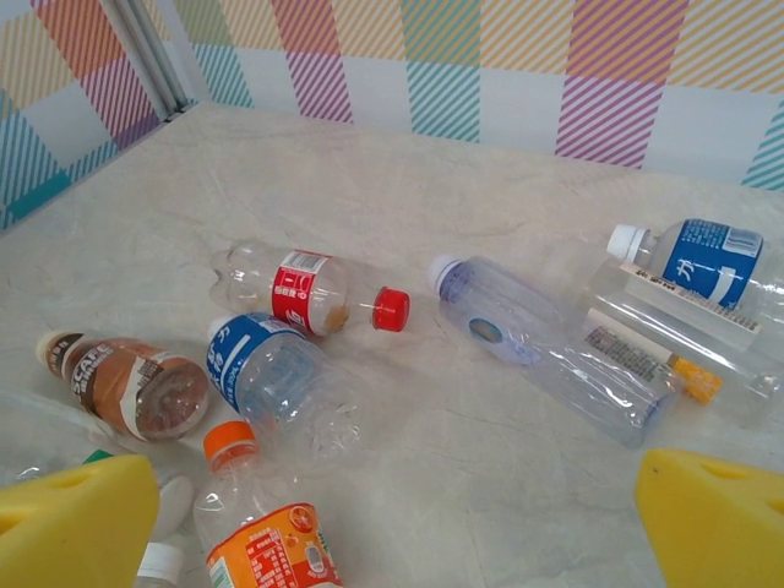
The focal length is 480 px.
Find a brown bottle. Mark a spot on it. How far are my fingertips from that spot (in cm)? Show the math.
Where the fingertips would meet: pixel (394, 477), depth ≈ 9.3 cm
Brown bottle: pixel (129, 386), depth ≈ 30.0 cm
Forward = object depth - fingertip depth = 30.0 - 9.3 = 20.7 cm
Right of the fingertips ≈ -16.3 cm
Down from the fingertips ≈ 2.2 cm
Distance = √(forward² + right² + down²) = √(20.7² + (-16.3)² + 2.2²) = 26.4 cm
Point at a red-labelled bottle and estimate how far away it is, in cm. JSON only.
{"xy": [306, 292], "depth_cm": 34.3}
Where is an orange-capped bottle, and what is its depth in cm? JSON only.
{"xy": [263, 545], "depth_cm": 23.0}
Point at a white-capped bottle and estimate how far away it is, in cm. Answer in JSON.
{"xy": [704, 260], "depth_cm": 31.1}
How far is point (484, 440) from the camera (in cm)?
30.8
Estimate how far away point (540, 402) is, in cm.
32.0
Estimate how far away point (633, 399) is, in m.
0.270
